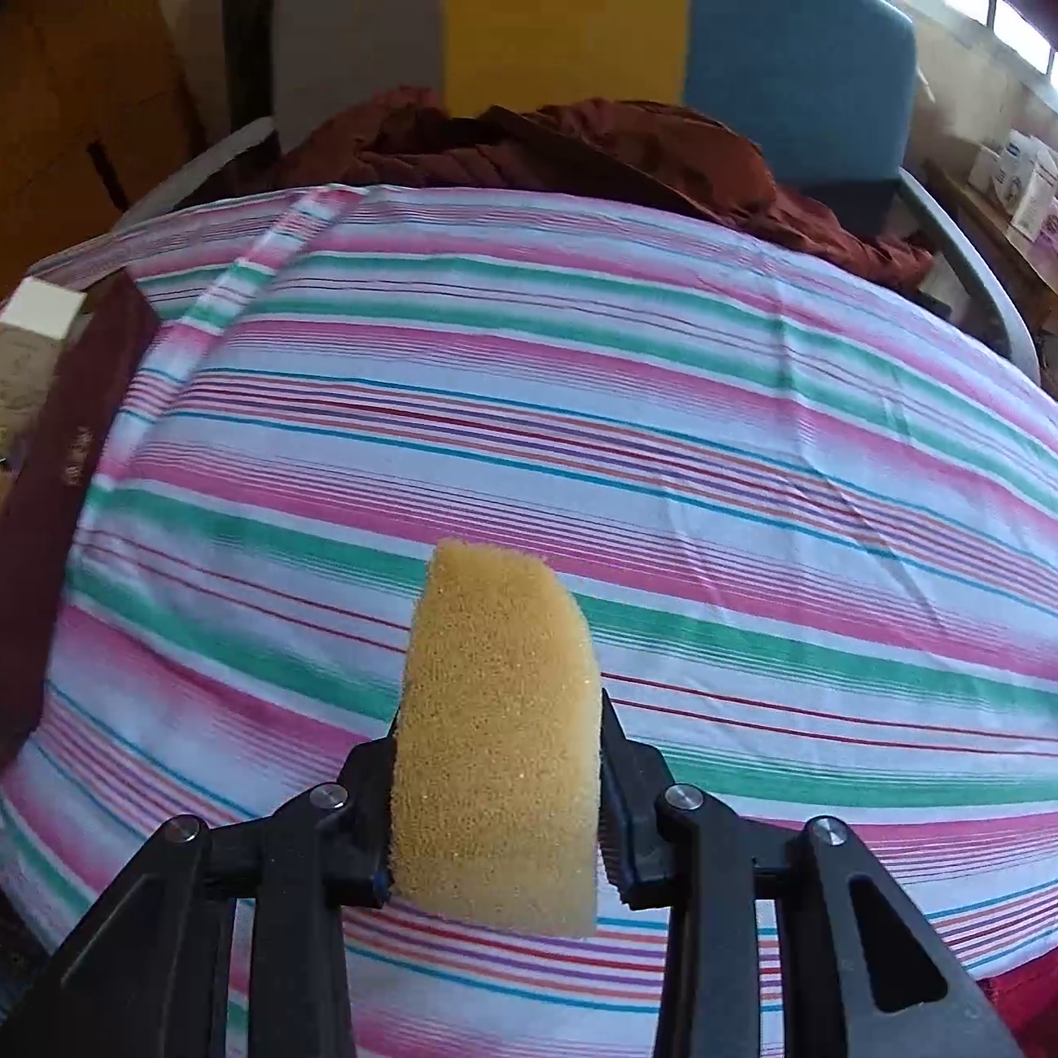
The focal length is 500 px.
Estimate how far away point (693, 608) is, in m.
0.163
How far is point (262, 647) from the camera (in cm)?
16.0
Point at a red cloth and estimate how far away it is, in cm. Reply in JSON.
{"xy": [657, 155], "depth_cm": 30.2}
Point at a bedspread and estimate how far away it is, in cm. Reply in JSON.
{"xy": [861, 578], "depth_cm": 16.4}
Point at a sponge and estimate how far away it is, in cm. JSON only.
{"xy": [499, 714], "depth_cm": 7.9}
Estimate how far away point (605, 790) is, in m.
0.080
